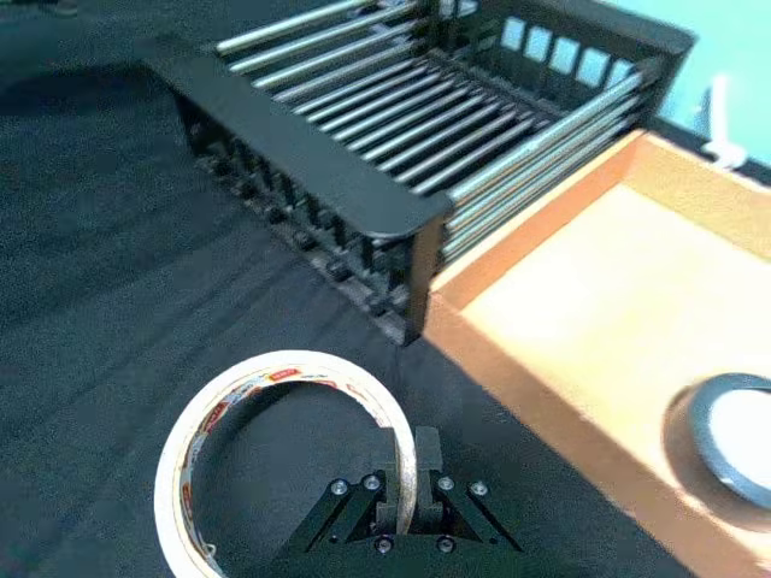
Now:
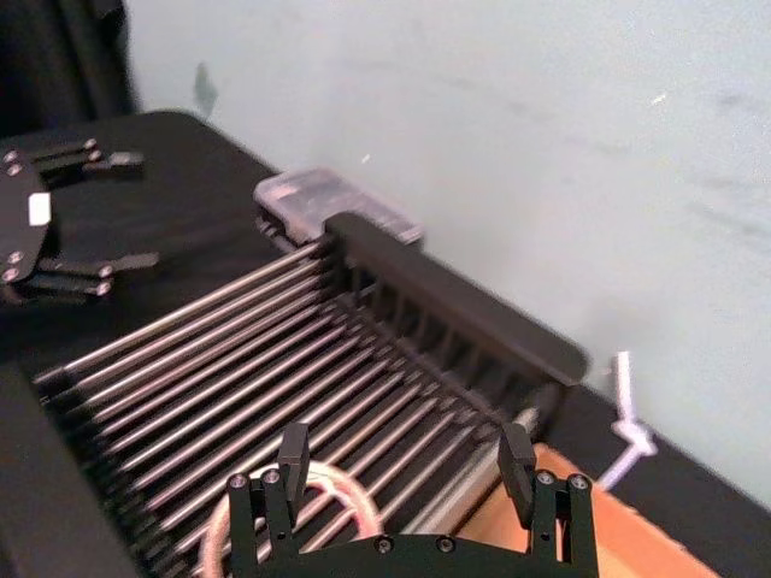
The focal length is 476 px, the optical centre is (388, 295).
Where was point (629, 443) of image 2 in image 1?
[716, 158]
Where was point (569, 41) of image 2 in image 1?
out of view
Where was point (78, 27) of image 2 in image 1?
out of view
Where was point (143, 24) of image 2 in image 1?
out of view
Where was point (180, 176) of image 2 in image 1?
out of view
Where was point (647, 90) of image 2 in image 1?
out of view
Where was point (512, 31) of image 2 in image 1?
out of view
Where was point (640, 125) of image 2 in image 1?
out of view
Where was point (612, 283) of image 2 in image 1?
out of view
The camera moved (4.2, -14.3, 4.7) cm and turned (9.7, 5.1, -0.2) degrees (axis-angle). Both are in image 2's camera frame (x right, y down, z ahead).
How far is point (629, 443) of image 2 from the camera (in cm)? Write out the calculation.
In image 1: (716, 158)
Lens distortion: small
With the camera's turn undone = (716, 158) rotated by (-9.7, -5.1, 0.2) degrees = (648, 248)
Disparity in y = 248 - 443 = -195 px
Pixels from centre = 248 - 295 = -47 px
Depth = (focal length · move down - pixels from centre · move ahead) / disparity = (476 · (-14.3) - (-47) · 4.7) / (-195) = (-6806.8 - (-220.9)) / (-195) = -6585.9 / (-195) = 33.8 cm
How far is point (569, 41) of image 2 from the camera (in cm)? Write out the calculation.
In image 1: out of view, so can't triangulate
Depth ≈ 28.8 cm
